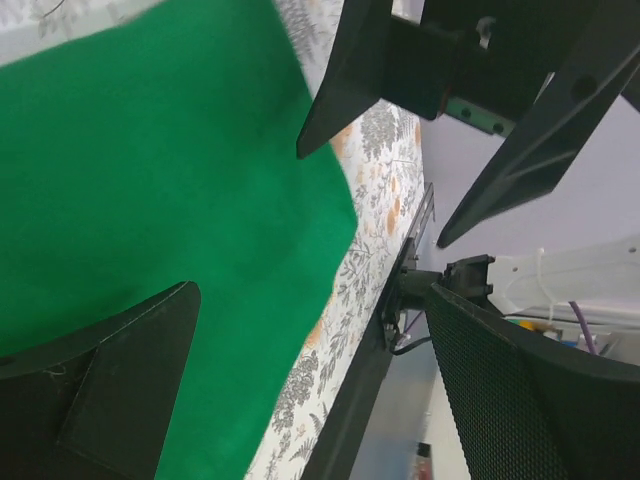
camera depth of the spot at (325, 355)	15 inches
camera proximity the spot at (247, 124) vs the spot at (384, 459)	the spot at (247, 124)
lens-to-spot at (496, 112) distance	8 inches
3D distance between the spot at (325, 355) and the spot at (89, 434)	12 inches
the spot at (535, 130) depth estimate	6 inches
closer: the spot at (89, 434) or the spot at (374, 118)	the spot at (89, 434)
